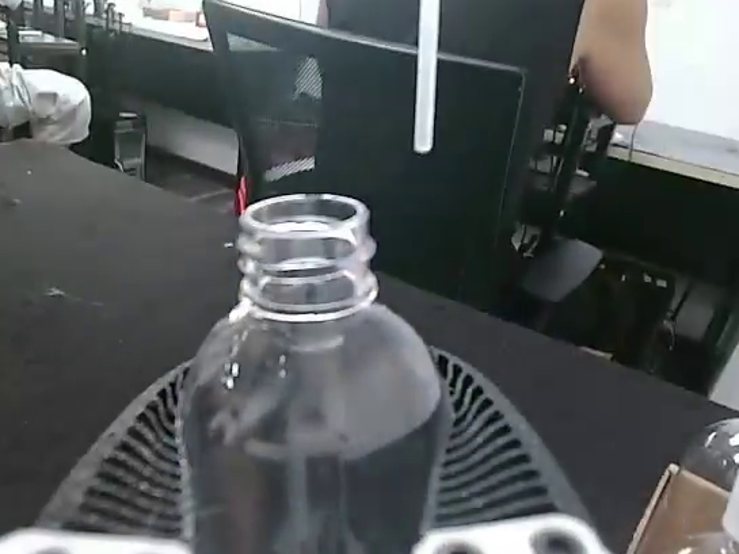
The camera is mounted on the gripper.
Q1. Compared with the point at <495, 360>, is the point at <64, 114> farther from the camera?
[a] Yes [b] No
A1. a

Q2. Compared with the point at <271, 87>, is the point at <149, 348> farther from the camera?
[a] Yes [b] No
A2. b

Q3. Compared with the point at <610, 503>, is the point at <52, 304> farther from the camera?
[a] Yes [b] No
A3. a

Q4. i need the depth for the point at <136, 245>
[a] 460 mm [b] 2771 mm [c] 1523 mm [d] 837 mm
A4. a

Q5. If you stretched a string from the point at <136, 245> straight to the point at <610, 503>, how long would it be?
[a] 1380 mm [b] 356 mm [c] 2719 mm [d] 700 mm
A5. b

